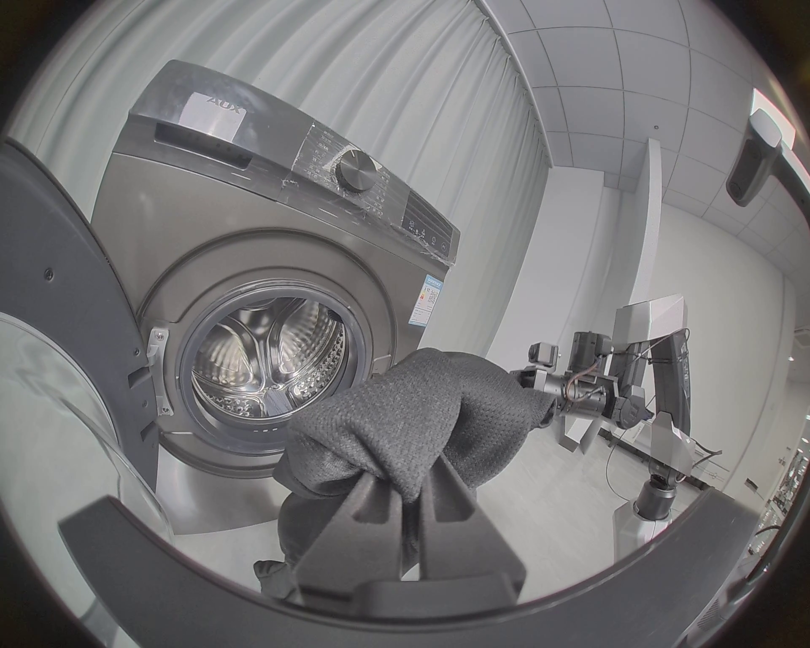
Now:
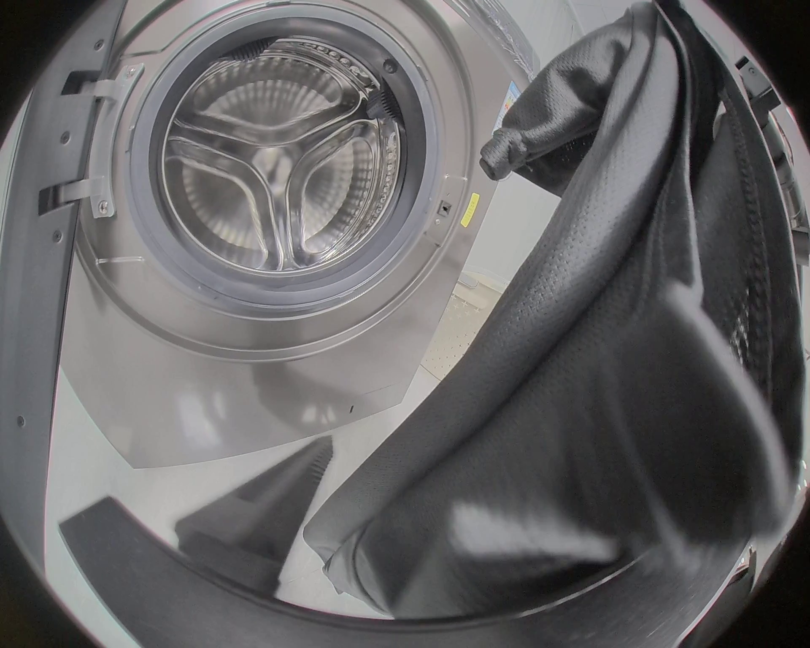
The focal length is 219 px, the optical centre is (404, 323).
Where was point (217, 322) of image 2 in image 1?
[235, 458]
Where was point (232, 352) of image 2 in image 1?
[242, 472]
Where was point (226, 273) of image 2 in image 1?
[237, 429]
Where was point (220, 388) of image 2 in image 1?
[232, 490]
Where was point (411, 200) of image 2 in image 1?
[350, 379]
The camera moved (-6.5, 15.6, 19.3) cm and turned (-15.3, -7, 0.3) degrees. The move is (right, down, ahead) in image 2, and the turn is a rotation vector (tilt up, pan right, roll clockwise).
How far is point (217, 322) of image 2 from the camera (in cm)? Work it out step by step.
Same point in image 1: (235, 458)
Lens distortion: too large to triangulate
Depth ≈ 19.1 cm
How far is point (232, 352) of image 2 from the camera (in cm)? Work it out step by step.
Same point in image 1: (242, 472)
Lens distortion: too large to triangulate
Depth ≈ 21.3 cm
